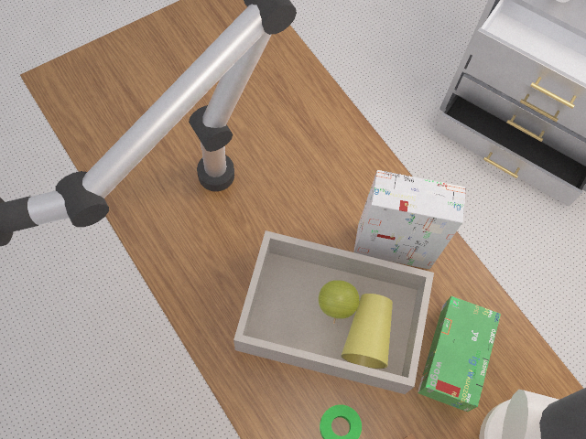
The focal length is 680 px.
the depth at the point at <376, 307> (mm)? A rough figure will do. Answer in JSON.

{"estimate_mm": 1139}

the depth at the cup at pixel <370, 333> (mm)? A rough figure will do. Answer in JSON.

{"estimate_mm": 1115}

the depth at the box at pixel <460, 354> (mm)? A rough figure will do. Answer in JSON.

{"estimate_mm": 1125}

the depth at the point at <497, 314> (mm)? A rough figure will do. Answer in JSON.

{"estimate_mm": 1156}

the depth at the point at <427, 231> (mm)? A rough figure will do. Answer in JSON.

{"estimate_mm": 1103}

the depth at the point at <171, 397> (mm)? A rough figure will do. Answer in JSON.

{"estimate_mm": 1828}

